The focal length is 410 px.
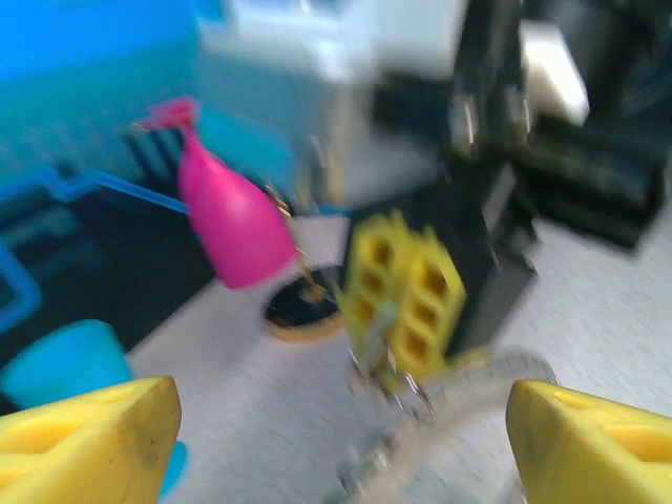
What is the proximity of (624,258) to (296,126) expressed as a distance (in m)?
0.53

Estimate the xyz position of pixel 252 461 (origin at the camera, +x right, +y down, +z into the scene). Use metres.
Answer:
(-0.080, 0.201, 0.388)

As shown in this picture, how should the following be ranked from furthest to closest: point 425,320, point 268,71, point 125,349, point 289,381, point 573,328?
1. point 125,349
2. point 289,381
3. point 573,328
4. point 425,320
5. point 268,71

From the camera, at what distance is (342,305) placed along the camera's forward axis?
0.488ft

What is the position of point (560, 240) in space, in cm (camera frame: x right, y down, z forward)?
(29.5, -1.4, 53.5)

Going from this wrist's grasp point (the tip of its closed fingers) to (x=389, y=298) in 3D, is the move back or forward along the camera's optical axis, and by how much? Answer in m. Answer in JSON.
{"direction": "forward", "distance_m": 0.038}

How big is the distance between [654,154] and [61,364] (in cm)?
42.9

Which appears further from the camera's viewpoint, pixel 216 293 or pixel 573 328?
pixel 216 293

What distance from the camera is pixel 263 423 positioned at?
425 millimetres

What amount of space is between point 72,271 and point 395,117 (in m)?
0.63

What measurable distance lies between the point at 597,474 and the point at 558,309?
41.9 cm

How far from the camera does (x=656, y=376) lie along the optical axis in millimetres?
334

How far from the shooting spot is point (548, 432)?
0.08m

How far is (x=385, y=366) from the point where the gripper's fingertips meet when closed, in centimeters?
4.8

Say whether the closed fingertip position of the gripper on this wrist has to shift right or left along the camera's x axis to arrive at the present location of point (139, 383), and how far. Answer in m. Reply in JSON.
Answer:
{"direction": "left", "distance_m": 0.043}

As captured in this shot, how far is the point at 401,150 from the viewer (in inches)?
2.62

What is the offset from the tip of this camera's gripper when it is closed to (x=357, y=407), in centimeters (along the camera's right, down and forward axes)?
(2.0, 12.1, 31.2)

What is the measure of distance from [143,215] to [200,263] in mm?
133

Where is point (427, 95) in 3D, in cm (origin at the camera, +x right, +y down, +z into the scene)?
(1.4, -2.4, 6.2)

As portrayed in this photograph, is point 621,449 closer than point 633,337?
Yes

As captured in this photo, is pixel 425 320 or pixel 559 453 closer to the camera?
pixel 559 453

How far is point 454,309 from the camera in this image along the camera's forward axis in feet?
0.38

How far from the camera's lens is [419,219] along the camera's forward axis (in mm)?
118

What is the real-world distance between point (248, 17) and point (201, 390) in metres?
0.51

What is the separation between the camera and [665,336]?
363 mm

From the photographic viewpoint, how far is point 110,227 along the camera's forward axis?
61.1 cm

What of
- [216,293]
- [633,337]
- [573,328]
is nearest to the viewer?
[633,337]
